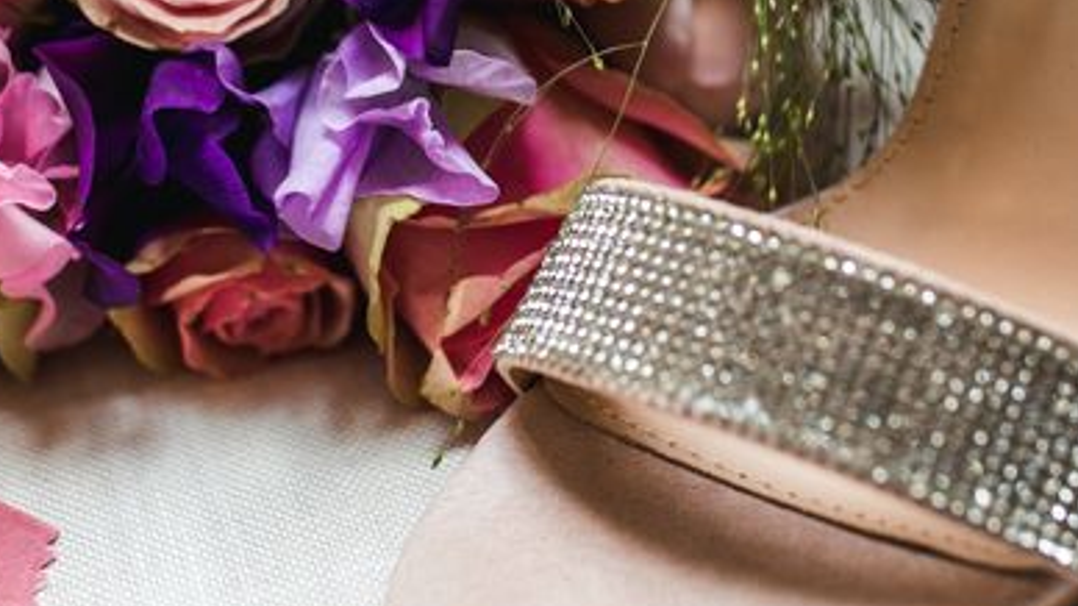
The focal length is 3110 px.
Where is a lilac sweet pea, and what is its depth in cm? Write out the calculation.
Location: (376, 132)
Opposite edges: (262, 176), (526, 73)
Size in pixels = √((526 - 262)² + (176 - 73)²) = 283 px
Physical size ≈ 3.8 cm
Depth = focal length · physical size / size in pixels = 3110 · 3.8 / 283 = 41.8 cm
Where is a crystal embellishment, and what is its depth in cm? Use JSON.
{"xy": [865, 376], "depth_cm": 37.8}
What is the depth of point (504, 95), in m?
0.419
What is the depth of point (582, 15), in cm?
44.6
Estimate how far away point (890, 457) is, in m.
0.374
